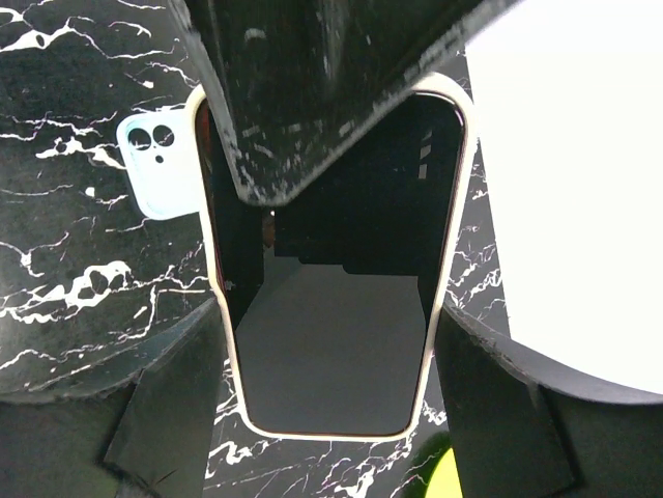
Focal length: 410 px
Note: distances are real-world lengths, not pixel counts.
The spot at <399, 337> is how far from the spot at <46, 315>?
=> Around 242 millimeters.
If I'm looking through this camera, how far away is the spot at <274, 311>?
=> Around 135 millimeters.
What's the as-the-crow-flies distance from the spot at <115, 76> to the spot at <587, 256>?
=> Around 565 millimeters.
what depth is the spot at <46, 315> at
=> Around 260 millimeters.
